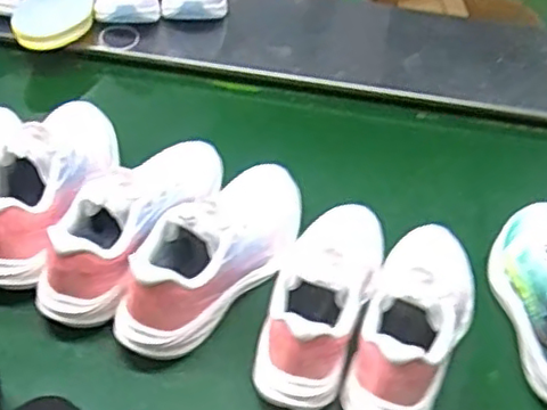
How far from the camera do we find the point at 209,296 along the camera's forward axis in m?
0.653

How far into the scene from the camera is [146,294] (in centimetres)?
62.5

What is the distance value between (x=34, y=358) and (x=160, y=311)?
0.456 ft

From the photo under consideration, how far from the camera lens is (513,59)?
40.71 inches

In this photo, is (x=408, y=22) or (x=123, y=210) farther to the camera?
(x=408, y=22)

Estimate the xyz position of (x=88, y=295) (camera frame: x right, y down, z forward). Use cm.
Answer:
(-17.5, 8.5, 67.2)

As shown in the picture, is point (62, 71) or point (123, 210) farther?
point (62, 71)

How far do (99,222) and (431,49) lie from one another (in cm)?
54.8

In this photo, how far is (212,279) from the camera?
646mm

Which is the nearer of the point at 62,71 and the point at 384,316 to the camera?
the point at 384,316

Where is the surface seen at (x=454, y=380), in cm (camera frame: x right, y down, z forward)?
(16.9, 16.4, 66.6)

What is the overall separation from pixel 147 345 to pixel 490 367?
327mm

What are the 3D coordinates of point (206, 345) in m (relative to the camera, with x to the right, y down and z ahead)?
(-0.064, 0.135, 0.686)

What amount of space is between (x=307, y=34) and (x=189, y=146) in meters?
0.311

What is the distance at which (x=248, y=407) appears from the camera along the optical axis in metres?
0.642

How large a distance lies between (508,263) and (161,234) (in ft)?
1.169

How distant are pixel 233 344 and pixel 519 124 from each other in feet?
1.720

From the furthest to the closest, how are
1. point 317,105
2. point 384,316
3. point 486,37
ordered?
1. point 486,37
2. point 317,105
3. point 384,316

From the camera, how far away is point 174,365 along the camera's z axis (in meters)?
0.670

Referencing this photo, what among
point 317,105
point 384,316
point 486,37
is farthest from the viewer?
point 486,37

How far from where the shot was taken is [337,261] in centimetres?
63.8

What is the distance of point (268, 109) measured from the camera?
0.969 metres

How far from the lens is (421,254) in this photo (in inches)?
29.11
